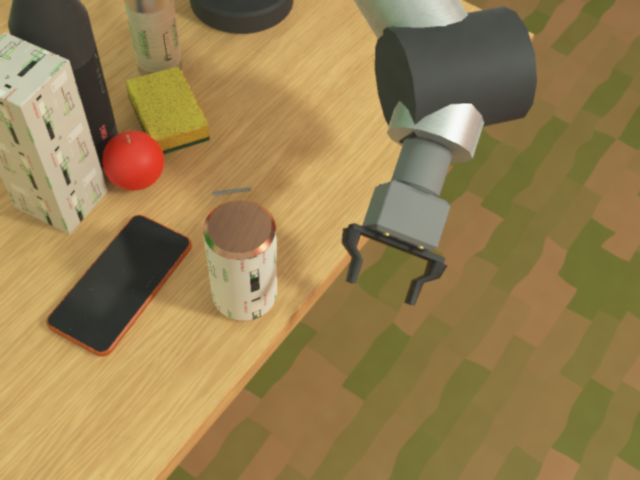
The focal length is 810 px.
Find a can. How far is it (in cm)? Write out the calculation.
Location: (241, 259)
Opposite edges: (207, 261), (276, 259)
Apparent size = √((276 − 207)² + (261 − 259)²) = 69 px
Physical size ≈ 6.4 cm
Depth = focal length × physical size ÷ apparent size = 810 × 6.4 ÷ 69 = 75.1 cm
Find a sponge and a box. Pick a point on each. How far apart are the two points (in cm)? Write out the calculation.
Sponge: pixel (168, 109), depth ≈ 93.2 cm
Box: pixel (45, 137), depth ≈ 75.1 cm
Offset across the image ≈ 9.8 cm
Depth offset = 93.2 − 75.1 = 18.1 cm
Distance = √(offset across the image² + depth offset²) = √(9.8² + 18.1²) = 20.6 cm
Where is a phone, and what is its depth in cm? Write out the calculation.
Location: (119, 285)
Opposite edges: (73, 342), (164, 225)
Apparent size = √((164 − 73)² + (342 − 225)²) = 148 px
Physical size ≈ 15.7 cm
Depth = focal length × physical size ÷ apparent size = 810 × 15.7 ÷ 148 = 85.9 cm
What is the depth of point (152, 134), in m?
0.910
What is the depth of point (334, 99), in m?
0.990
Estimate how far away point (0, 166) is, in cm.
81.7
